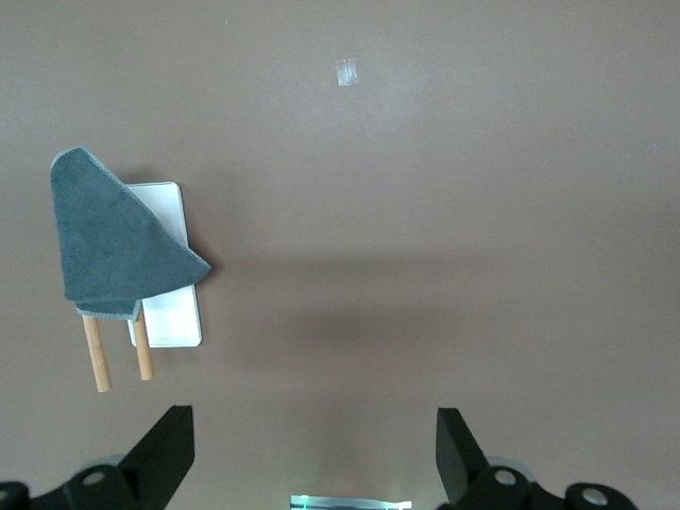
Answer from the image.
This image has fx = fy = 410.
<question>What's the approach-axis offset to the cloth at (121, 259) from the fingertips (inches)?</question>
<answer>about 12.0 inches</answer>
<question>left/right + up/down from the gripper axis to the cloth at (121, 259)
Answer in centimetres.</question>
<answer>24.2 centimetres to the left, 3.6 centimetres up</answer>
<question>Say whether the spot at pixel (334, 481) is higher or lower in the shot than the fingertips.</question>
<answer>lower</answer>
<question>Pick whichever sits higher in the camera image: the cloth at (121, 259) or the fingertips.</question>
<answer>the cloth at (121, 259)</answer>
